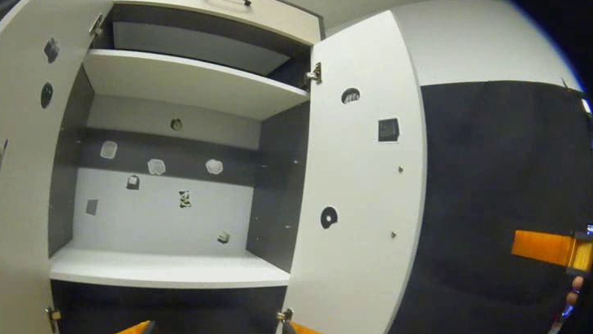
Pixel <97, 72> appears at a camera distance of 0.40m.
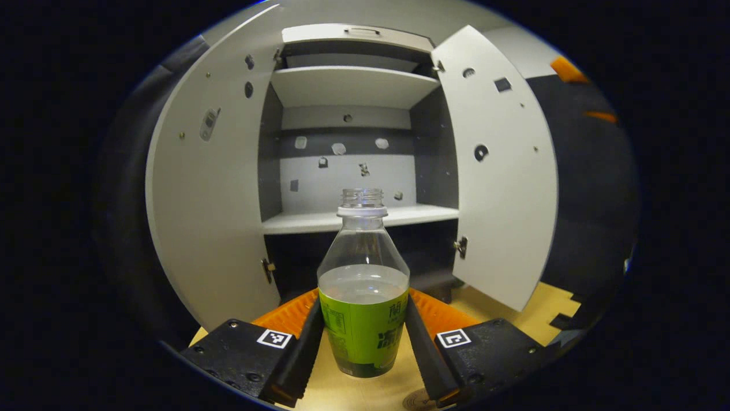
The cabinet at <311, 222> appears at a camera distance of 0.40m.
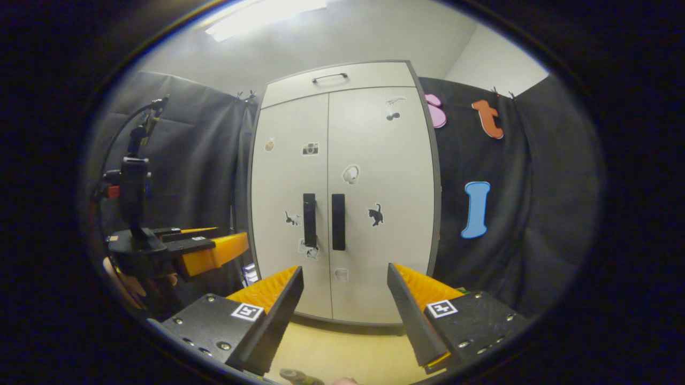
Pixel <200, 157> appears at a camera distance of 0.61m.
